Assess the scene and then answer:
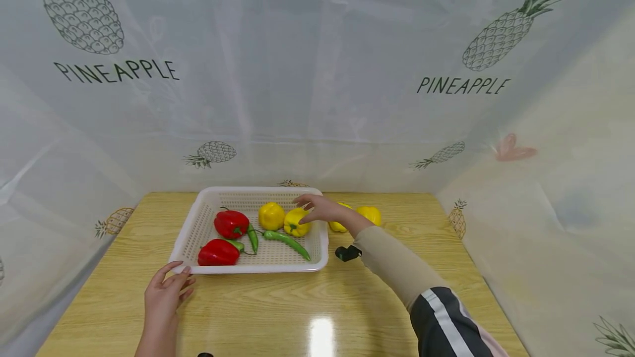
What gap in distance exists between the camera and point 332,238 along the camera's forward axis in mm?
676

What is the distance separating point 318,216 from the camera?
1.675 feet

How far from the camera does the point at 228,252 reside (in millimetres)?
557

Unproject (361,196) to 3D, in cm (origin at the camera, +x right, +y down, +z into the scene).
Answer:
(15.2, 7.0, 77.7)

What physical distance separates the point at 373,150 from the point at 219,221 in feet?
1.494

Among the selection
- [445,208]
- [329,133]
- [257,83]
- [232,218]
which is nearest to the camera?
[257,83]

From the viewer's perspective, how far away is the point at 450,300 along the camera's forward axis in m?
0.315

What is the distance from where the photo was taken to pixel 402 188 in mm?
785

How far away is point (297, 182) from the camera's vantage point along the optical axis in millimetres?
711

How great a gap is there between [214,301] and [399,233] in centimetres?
52.7

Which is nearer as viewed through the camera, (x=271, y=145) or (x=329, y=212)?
(x=329, y=212)

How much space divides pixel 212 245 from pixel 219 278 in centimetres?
9.4

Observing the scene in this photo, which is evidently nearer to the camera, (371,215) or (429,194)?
(371,215)

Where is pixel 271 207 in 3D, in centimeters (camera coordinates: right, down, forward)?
(-12.8, 9.0, 62.9)

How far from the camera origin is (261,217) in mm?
636

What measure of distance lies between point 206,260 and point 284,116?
1.364 feet

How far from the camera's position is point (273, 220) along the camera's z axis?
627 mm

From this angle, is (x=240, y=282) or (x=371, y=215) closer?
(x=240, y=282)

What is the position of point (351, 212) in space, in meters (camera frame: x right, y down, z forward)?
(0.072, 0.079, 0.477)

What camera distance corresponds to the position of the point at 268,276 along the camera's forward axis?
1.843ft

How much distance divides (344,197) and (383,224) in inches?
6.13

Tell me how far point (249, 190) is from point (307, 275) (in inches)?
12.33

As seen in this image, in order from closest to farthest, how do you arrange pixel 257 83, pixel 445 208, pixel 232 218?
pixel 257 83 → pixel 232 218 → pixel 445 208
